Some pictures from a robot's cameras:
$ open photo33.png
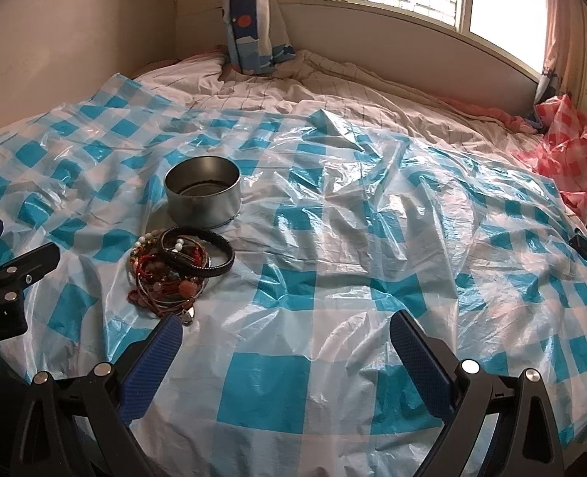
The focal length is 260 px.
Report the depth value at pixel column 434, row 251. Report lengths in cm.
Approx. 24.9 cm.

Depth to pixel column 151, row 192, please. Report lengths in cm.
Approx. 31.6 cm.

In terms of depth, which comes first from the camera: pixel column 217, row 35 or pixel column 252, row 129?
Pixel column 252, row 129.

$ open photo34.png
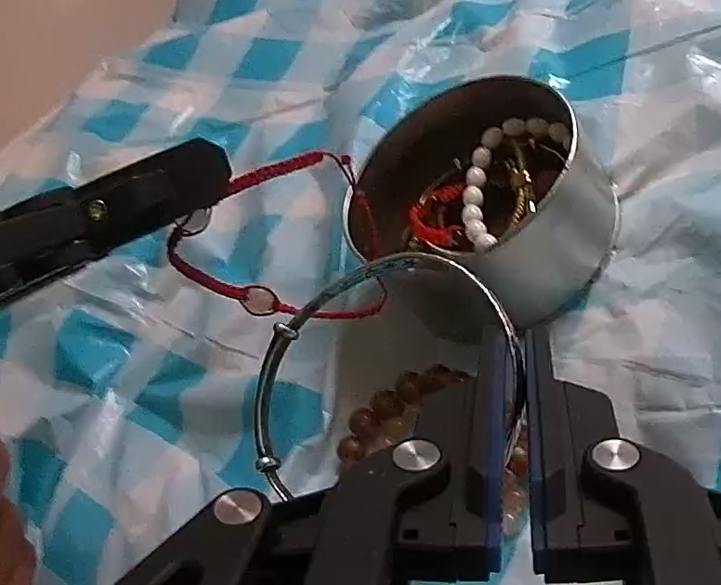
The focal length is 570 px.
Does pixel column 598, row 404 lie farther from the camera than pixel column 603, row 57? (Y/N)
N.

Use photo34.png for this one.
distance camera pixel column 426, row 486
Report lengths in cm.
Approx. 8.0 cm.

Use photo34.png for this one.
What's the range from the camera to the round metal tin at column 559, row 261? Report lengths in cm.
Approx. 18.3 cm.

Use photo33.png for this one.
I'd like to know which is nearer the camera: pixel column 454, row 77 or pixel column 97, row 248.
Pixel column 97, row 248.

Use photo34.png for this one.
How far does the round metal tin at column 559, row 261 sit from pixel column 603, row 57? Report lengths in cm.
Approx. 13.9 cm.

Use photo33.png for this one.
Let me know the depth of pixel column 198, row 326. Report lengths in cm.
Approx. 18.6 cm.

